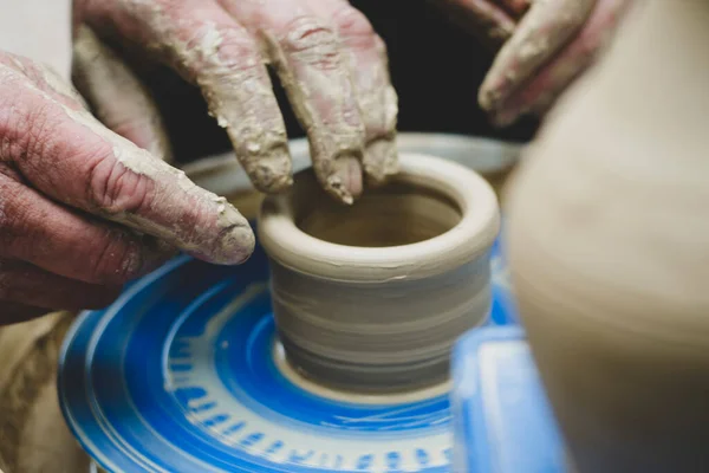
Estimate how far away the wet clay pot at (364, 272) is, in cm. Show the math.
Endpoints: (258, 229), (499, 229)
Real span ≈ 7.7 cm
Span in pixels = 499 − 258 = 241 px
Focal length ≈ 1480 px
Depth = focal length × real span ÷ span in pixels = 1480 × 7.7 ÷ 241 = 47.3 cm
